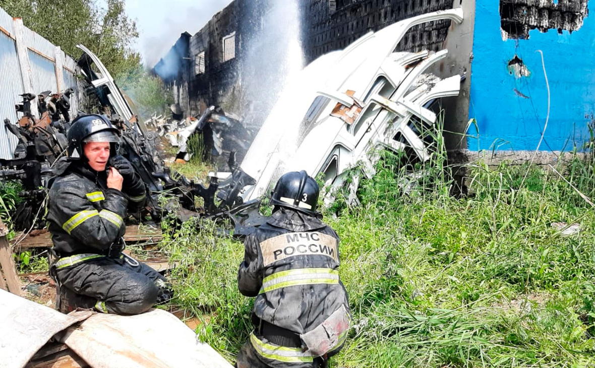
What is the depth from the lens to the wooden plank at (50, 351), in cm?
227.9
